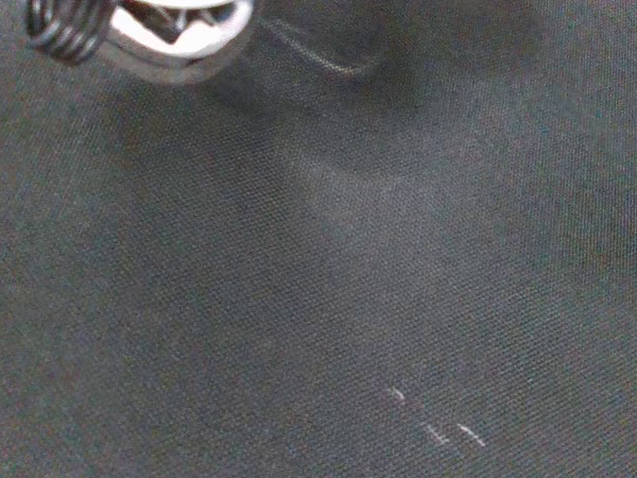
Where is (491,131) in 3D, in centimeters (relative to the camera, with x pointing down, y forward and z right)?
(-2.4, 14.3, 3.8)

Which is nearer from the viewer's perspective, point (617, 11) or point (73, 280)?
point (73, 280)

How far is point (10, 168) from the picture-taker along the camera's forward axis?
12.4 cm

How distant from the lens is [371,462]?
11.3 cm

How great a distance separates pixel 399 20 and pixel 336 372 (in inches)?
3.26

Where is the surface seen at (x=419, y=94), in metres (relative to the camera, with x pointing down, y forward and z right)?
(-0.032, 0.144, 0.022)

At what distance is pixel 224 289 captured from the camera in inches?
4.76

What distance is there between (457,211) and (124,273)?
0.219ft

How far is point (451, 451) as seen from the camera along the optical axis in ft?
0.381

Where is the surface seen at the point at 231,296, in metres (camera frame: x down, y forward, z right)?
(0.011, 0.120, -0.016)

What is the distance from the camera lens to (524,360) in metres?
0.124

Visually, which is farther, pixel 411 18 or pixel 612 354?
pixel 411 18

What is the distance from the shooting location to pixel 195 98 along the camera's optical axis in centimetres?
13.5

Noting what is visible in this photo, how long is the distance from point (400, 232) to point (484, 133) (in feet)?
0.105

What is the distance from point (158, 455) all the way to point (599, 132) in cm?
11.5

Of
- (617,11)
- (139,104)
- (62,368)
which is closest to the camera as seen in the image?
(62,368)

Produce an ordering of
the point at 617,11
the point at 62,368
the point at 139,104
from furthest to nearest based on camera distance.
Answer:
the point at 617,11 > the point at 139,104 > the point at 62,368

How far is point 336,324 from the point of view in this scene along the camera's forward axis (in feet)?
0.398

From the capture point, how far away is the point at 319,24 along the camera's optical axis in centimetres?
14.6

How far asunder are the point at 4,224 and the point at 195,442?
5.3cm

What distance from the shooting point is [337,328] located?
0.397 ft
